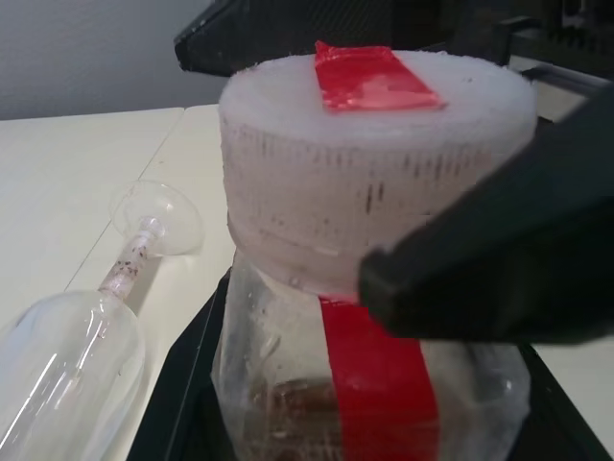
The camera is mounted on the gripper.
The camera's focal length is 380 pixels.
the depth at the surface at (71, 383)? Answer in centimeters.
The depth is 22.5 cm.
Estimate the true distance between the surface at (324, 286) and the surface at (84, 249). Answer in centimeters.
Looks like 35.0 cm.
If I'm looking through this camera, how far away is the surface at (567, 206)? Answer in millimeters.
About 48 mm.
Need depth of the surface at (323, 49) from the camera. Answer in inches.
Estimated at 2.9 in.
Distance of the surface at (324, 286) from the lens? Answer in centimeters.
About 5.9 cm.
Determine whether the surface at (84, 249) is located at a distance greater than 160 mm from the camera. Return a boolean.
True
